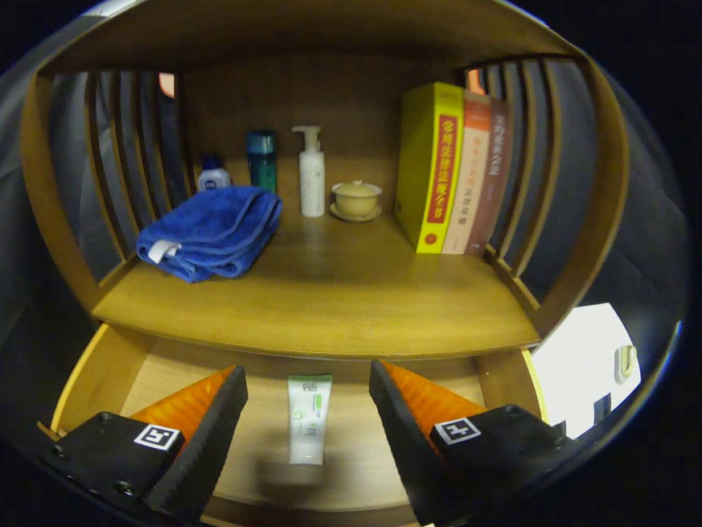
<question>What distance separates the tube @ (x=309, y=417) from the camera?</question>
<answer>25.0 centimeters</answer>
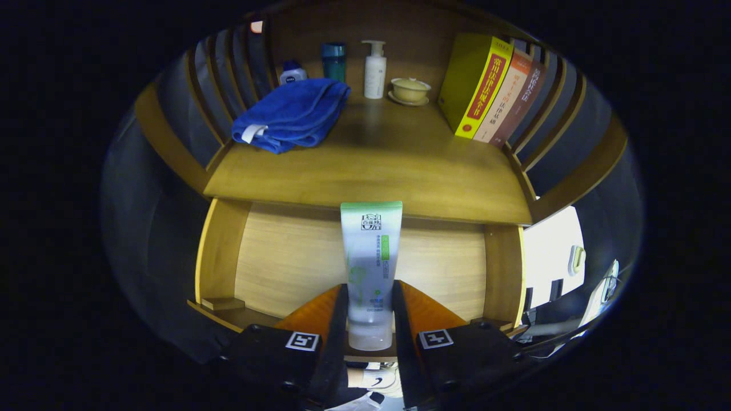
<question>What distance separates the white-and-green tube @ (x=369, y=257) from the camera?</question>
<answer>12.2 centimeters</answer>
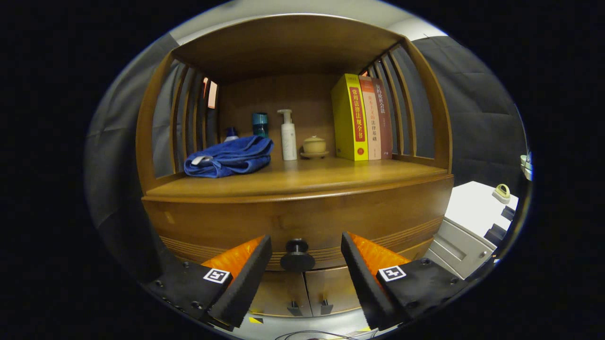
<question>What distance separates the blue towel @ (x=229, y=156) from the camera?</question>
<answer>28.7 centimeters</answer>
